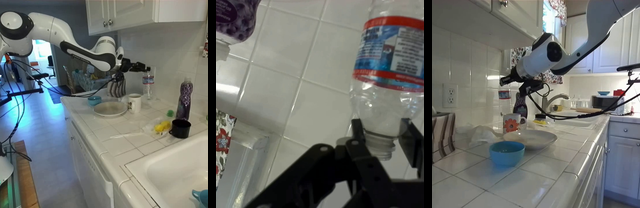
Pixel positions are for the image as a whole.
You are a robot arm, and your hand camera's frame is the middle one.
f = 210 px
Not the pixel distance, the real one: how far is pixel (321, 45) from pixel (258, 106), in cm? My estimate is 16.3 centimeters.
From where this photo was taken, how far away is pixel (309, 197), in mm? Depth: 100 millimeters.
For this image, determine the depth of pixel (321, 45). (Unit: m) 0.383 meters from the camera.
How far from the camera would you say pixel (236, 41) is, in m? It's roughly 0.281 meters from the lens.
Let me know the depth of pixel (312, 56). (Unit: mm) Somewhere near 387 millimeters.
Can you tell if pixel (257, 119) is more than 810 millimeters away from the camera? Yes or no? No.
